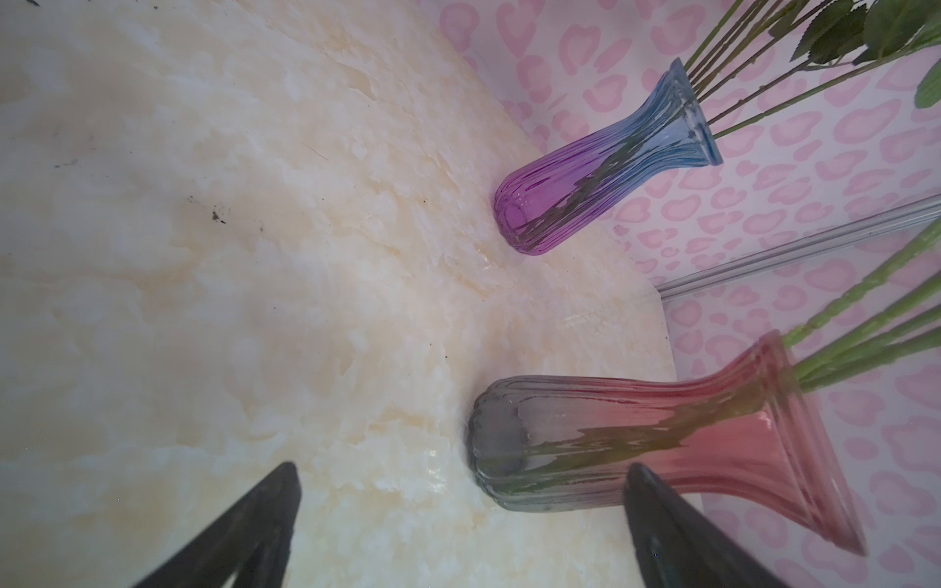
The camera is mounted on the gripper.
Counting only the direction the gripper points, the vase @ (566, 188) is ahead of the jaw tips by 319mm.
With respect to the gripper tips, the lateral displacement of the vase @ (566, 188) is 128mm right.
